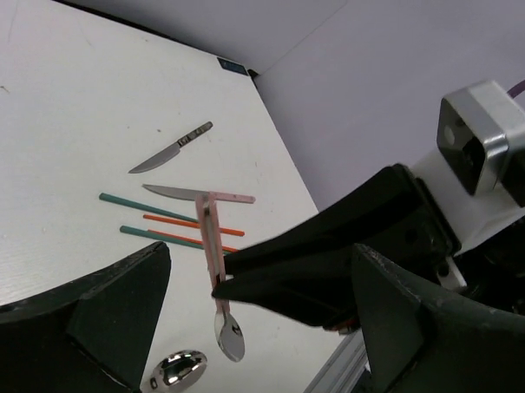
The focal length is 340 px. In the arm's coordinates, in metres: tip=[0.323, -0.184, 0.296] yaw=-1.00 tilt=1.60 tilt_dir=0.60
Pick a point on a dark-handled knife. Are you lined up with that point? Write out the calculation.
Dark-handled knife: at (169, 156)
Spot straight below the gripper: (27, 375)
Gap right in the picture ≈ 0.056 m
Gap up in the picture ≈ 0.336 m
Picture right, in the arm's axes = (cos(yaw), sin(yaw)) = (cos(-1.00), sin(-1.00)) = (0.540, -0.841)
Picture up, in the arm's axes = (-sin(yaw), cos(yaw)) = (0.841, 0.540)
Move = gap right × picture right + gap up × picture up = 0.056 × (0.540, -0.841) + 0.336 × (0.841, 0.540) = (0.313, 0.134) m
New position = tip + move = (0.323, -0.184) + (0.313, 0.134) = (0.636, -0.050) m
Distance to move = √(0.313² + 0.134²) = 0.340 m
Lined up (within 0.02 m)? 0.340 ≥ 0.02, so no
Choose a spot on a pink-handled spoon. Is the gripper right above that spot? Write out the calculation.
Pink-handled spoon: at (211, 246)
Spot straight below the gripper: (27, 375)
Gap right in the picture ≈ -0.008 m, after correcting for the viewing angle (in raw pixels, the point is right of the landing spot)
Gap up in the picture ≈ 0.009 m
Picture right, in the arm's axes = (cos(yaw), sin(yaw)) = (cos(-1.00), sin(-1.00)) = (0.540, -0.841)
Picture up, in the arm's axes = (-sin(yaw), cos(yaw)) = (0.841, 0.540)
Move = gap right × picture right + gap up × picture up = -0.008 × (0.540, -0.841) + 0.009 × (0.841, 0.540) = (0.003, 0.012) m
New position = tip + move = (0.323, -0.184) + (0.003, 0.012) = (0.326, -0.172) m
Distance to move = √(0.003² + 0.012²) = 0.012 m
Lined up (within 0.02 m)? 0.012 < 0.02, so yes
